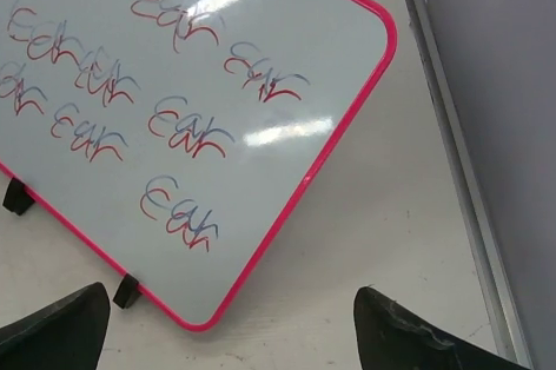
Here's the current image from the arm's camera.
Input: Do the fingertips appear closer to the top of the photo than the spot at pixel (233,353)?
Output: yes
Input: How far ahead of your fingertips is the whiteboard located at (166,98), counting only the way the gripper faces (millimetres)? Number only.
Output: 232
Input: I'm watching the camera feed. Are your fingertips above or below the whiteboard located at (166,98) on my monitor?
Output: below
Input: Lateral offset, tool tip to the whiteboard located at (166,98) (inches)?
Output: 2.3 to the left
